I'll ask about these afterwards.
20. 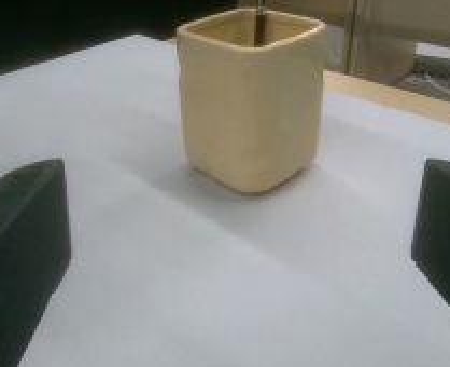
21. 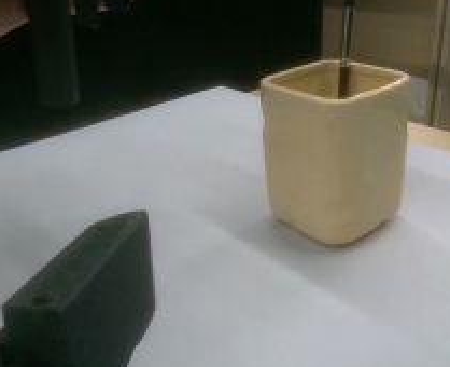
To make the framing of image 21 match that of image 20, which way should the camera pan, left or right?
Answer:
right
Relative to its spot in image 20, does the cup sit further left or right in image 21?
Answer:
right
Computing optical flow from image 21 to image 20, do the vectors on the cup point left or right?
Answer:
left
